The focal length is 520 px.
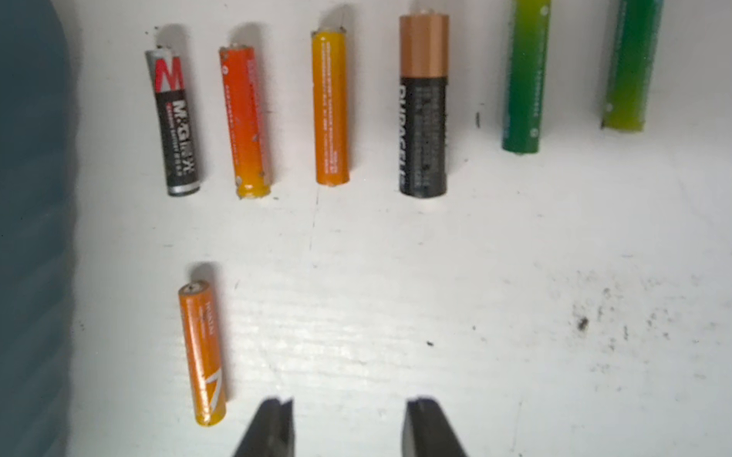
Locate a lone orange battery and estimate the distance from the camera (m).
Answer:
[202, 354], 0.171 m

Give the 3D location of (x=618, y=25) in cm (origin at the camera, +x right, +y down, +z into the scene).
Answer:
(6.9, -5.2, 14.0)

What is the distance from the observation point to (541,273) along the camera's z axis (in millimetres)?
166

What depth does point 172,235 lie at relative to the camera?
168mm

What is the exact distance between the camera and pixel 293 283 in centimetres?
17.1

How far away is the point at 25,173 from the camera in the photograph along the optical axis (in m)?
0.130

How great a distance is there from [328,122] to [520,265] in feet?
0.235

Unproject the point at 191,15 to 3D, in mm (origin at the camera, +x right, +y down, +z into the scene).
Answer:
(-53, -60, 147)

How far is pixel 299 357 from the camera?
17.9 cm

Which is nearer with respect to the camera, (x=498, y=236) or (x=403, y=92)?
(x=403, y=92)

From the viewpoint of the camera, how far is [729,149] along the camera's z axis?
0.153 m

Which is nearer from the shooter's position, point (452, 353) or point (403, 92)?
point (403, 92)

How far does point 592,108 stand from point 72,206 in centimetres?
16.5

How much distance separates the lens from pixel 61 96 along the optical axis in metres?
0.145

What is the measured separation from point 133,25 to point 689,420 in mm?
206

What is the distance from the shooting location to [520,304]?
6.68 inches

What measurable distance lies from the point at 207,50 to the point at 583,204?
12.1cm
